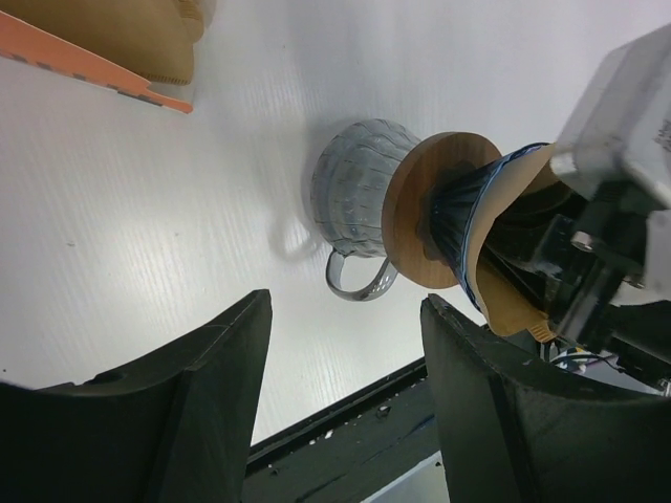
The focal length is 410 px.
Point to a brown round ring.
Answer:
(414,224)

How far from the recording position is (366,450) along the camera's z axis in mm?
436

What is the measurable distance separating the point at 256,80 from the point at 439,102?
166 millimetres

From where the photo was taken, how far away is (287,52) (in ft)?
0.916

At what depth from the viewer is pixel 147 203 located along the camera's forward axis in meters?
0.262

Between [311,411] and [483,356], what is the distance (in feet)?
1.086

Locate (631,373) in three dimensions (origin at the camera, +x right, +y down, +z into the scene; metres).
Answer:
(0.358, 0.150, 0.499)

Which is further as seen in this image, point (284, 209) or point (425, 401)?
point (425, 401)

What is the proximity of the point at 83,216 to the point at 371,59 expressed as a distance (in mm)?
229

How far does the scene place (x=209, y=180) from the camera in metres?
0.278

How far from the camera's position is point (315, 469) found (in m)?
0.407

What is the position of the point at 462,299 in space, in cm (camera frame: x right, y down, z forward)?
(13.5, 5.2, 45.4)

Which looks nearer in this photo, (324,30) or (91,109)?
(91,109)

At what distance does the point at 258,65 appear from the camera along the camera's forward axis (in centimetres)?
27.2

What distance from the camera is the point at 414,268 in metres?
0.246

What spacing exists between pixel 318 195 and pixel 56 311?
0.609 feet

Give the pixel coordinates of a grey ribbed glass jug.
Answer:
(356, 193)

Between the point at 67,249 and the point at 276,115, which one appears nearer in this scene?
the point at 67,249

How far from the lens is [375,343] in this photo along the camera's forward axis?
403 mm
